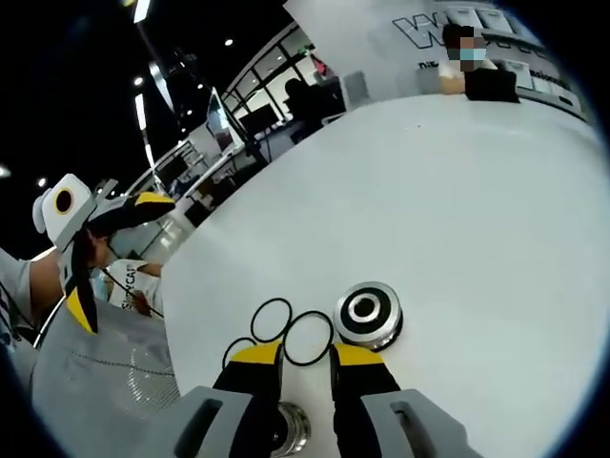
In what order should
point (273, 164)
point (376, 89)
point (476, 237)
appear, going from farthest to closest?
1. point (376, 89)
2. point (273, 164)
3. point (476, 237)

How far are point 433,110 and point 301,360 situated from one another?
2.167ft

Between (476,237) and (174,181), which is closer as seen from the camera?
(476,237)

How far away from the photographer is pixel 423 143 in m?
0.27

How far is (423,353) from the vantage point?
90 millimetres

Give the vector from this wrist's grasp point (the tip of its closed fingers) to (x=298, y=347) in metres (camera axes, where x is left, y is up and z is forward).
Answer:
(0.010, -0.013, 0.008)

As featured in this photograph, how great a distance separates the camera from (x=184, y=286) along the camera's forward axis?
0.30 meters

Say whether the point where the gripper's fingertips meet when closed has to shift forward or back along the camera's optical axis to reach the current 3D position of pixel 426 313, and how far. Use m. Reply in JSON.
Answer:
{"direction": "back", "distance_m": 0.019}

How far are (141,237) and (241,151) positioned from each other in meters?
4.37

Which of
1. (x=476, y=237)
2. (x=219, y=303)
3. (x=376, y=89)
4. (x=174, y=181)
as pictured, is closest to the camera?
(x=476, y=237)

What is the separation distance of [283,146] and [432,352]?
6.961 ft

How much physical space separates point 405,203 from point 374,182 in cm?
7.3

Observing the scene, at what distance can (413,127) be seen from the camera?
13.71 inches

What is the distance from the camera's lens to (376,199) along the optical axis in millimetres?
219

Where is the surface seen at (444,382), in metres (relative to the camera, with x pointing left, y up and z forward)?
(-0.075, -0.075, 0.071)

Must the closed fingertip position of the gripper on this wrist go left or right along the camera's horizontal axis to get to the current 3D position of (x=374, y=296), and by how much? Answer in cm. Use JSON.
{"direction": "right", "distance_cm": 3.6}

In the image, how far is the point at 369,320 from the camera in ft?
0.34

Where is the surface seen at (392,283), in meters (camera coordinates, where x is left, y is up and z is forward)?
(-0.062, -0.029, 0.136)

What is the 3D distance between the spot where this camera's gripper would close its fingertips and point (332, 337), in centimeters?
1.4

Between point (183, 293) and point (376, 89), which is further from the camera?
point (376, 89)

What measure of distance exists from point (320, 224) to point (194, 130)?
5.00 metres

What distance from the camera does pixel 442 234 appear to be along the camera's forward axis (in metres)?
0.14

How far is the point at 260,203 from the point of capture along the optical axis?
1.303 feet

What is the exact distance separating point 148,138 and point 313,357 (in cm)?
460.4

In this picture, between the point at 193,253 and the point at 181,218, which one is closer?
the point at 193,253

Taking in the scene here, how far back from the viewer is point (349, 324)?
110 millimetres

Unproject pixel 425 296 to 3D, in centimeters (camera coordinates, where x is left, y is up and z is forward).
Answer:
(-8.0, -3.5, 11.5)
